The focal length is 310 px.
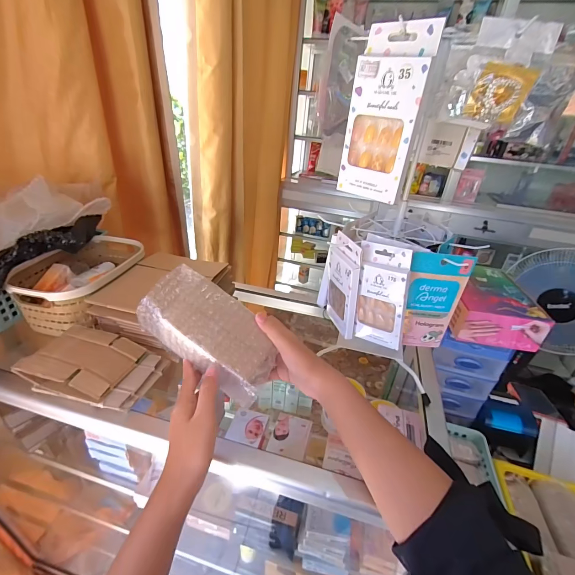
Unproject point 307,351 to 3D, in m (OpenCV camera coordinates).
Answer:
(0.026, 0.082, 0.398)

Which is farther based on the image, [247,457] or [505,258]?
[505,258]

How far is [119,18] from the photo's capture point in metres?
0.662

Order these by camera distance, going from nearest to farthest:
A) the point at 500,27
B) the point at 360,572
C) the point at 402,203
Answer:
1. the point at 500,27
2. the point at 402,203
3. the point at 360,572

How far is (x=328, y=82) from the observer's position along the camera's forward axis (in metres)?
0.318

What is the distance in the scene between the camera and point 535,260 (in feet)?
4.458

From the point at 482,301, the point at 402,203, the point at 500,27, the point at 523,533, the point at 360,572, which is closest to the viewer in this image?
the point at 500,27

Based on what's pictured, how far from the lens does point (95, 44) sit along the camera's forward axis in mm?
688

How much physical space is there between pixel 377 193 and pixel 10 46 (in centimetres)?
76.0

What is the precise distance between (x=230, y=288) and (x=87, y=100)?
53.0cm

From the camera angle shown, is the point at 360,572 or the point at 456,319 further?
the point at 456,319

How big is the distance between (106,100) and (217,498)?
2.965ft

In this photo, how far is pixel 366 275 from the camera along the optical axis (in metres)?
0.403

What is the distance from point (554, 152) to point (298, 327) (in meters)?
1.783

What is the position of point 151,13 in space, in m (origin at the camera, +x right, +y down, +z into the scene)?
(-0.306, -0.618, 0.696)

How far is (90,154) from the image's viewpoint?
0.743 metres

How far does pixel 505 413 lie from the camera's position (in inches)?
25.77

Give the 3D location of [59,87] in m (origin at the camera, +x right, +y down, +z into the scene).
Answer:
(-0.481, -0.420, 0.650)

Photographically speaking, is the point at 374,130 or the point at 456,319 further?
the point at 456,319

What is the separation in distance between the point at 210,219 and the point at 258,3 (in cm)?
79.8

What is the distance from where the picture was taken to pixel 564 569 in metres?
0.415

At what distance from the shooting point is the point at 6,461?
0.891 m

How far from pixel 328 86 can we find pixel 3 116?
72.6cm
